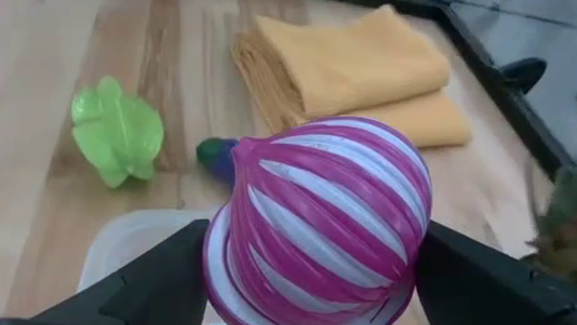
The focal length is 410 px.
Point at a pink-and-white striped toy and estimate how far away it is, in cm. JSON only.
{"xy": [315, 235], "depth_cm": 7.9}
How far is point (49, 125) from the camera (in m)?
0.262
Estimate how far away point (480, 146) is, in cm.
37.4
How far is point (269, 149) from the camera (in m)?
0.090
